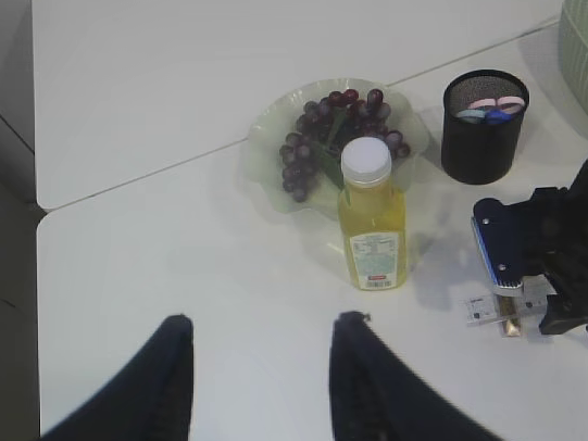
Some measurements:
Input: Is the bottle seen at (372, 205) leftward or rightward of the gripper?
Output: right
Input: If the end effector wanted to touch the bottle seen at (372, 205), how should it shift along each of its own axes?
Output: 9.9 cm right, 8.7 cm down, 32.8 cm forward
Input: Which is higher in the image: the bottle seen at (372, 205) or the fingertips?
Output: The bottle seen at (372, 205)
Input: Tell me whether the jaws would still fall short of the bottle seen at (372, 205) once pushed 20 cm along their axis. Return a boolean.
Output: True
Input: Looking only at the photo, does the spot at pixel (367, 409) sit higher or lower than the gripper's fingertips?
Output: Lower
